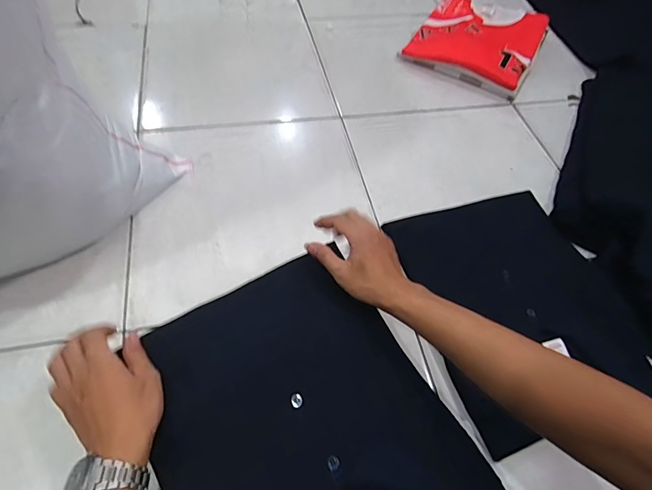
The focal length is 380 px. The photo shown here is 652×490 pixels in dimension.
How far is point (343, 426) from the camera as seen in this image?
40.1cm

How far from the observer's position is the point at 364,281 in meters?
0.451

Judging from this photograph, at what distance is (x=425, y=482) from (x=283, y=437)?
0.478ft

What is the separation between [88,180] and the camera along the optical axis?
50.2 cm

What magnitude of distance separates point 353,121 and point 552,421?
620mm

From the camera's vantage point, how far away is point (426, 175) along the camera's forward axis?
29.13 inches

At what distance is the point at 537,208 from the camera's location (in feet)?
2.281

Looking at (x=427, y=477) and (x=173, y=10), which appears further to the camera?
(x=173, y=10)

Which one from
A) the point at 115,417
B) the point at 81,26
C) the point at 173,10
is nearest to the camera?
the point at 115,417

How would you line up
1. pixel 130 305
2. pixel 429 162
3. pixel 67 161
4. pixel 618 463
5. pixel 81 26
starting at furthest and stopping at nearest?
pixel 81 26, pixel 429 162, pixel 130 305, pixel 67 161, pixel 618 463

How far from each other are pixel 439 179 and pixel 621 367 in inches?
15.90

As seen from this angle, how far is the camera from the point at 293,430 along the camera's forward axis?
1.308 feet

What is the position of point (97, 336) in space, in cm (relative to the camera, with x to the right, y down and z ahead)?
(-23.3, 9.3, 38.9)

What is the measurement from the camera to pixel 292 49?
0.957 meters

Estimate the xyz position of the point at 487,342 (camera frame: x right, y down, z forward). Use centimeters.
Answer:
(16.0, 9.6, 38.4)

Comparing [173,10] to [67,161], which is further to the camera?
[173,10]

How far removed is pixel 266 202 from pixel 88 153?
0.266 meters

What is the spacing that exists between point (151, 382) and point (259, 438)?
4.83 inches

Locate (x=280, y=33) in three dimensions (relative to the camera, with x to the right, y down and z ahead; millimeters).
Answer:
(-117, -545, 981)

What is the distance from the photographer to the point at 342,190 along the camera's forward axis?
680mm

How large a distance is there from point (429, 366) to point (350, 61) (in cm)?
70.4

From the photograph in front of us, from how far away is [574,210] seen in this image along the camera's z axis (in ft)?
2.170

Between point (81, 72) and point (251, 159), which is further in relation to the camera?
point (81, 72)
